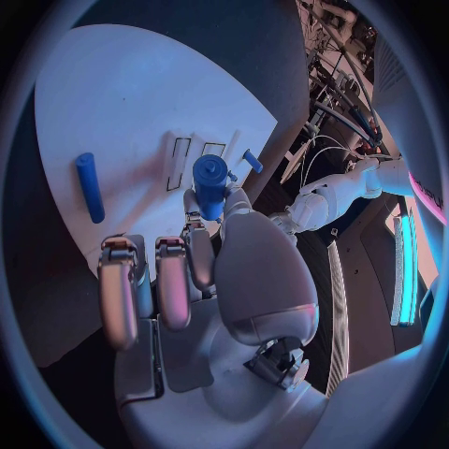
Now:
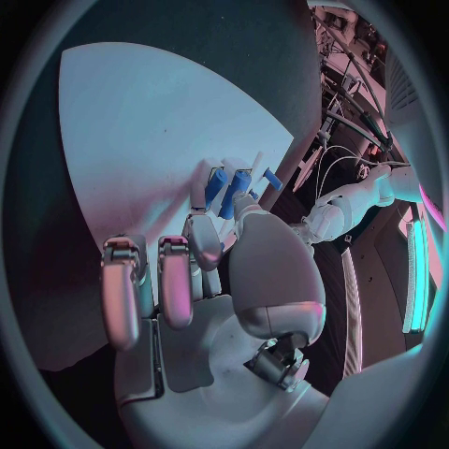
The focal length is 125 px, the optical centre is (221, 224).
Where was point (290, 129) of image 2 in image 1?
[273, 112]
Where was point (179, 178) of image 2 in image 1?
[142, 150]
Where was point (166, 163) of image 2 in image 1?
[127, 133]
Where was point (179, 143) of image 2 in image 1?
[140, 112]
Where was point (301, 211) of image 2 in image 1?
[288, 203]
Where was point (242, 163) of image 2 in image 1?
[215, 139]
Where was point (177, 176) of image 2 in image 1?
[140, 148]
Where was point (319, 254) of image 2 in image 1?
[305, 246]
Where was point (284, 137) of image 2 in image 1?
[268, 121]
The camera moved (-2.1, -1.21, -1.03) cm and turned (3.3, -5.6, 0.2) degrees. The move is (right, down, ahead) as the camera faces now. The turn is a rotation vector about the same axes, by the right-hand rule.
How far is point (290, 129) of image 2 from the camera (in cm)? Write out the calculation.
In image 1: (273, 112)
Lens distortion: too large to triangulate
Depth ≈ 22.8 cm
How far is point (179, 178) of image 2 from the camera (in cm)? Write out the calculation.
In image 1: (142, 150)
Lens distortion: too large to triangulate
Depth ≈ 11.3 cm
